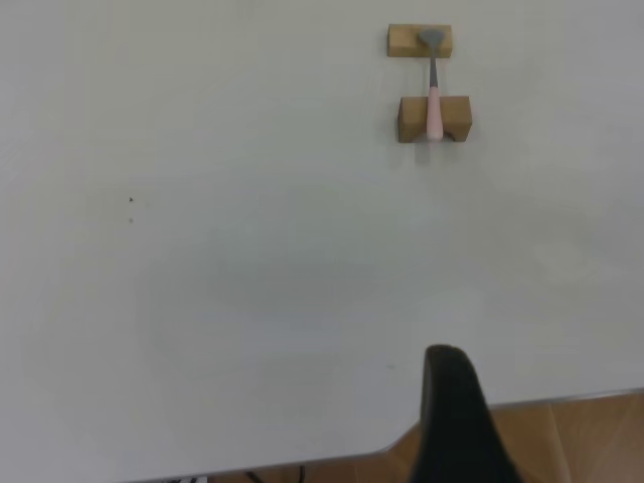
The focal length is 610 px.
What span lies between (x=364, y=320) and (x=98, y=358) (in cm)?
21.4

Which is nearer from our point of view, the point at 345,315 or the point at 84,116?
the point at 345,315

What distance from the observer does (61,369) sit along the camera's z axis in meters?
0.488

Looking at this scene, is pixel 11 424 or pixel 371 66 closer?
pixel 11 424

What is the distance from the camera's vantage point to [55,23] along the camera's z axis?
0.642m

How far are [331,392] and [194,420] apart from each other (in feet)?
0.347

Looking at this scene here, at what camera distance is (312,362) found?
489mm

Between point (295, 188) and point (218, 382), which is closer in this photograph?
point (218, 382)

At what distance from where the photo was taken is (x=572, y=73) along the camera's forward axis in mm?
612

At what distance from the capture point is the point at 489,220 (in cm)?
54.3

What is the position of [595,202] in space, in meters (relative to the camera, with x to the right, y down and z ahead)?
(0.236, -0.041, 0.550)

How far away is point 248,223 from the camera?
21.35 inches

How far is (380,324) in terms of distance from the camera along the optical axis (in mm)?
503

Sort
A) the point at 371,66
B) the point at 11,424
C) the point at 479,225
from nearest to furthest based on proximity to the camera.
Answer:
the point at 11,424
the point at 479,225
the point at 371,66

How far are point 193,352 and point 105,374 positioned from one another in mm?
69

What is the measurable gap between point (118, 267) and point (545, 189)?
0.380 meters

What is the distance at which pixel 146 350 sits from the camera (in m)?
0.494

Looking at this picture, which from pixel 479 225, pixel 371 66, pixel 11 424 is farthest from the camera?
pixel 371 66

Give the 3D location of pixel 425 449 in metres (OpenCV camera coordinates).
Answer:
(0.014, 0.028, 0.088)

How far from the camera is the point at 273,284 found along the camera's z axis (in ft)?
1.700

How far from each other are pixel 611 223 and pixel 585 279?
0.061 m

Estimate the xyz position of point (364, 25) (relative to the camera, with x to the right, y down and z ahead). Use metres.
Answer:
(0.037, -0.231, 0.640)

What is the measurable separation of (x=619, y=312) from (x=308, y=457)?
0.905 ft
